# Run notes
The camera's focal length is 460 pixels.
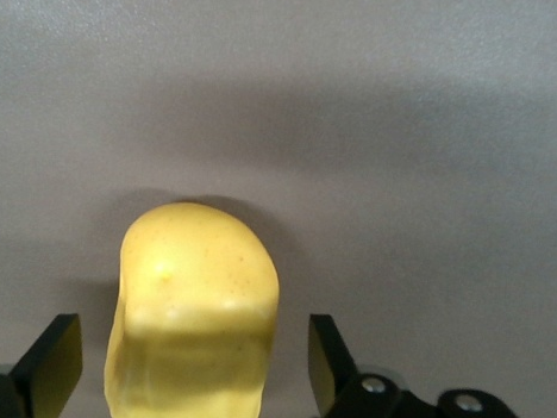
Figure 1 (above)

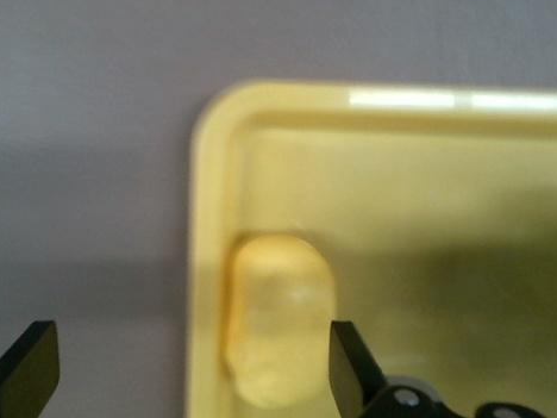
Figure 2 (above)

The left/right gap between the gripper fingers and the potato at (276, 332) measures 4.0 cm right.
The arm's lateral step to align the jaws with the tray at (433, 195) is 13.6 cm right.
